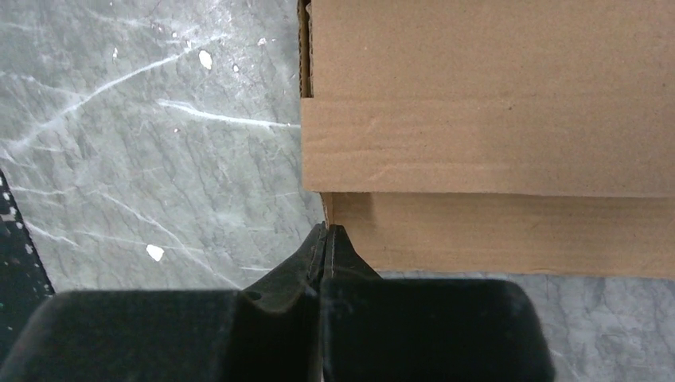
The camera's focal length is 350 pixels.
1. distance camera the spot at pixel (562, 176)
10.4 cm
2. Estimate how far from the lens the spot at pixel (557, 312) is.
17.0 cm
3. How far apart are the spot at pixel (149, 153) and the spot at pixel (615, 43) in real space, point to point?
19.5 cm
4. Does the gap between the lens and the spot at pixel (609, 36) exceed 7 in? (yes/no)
no
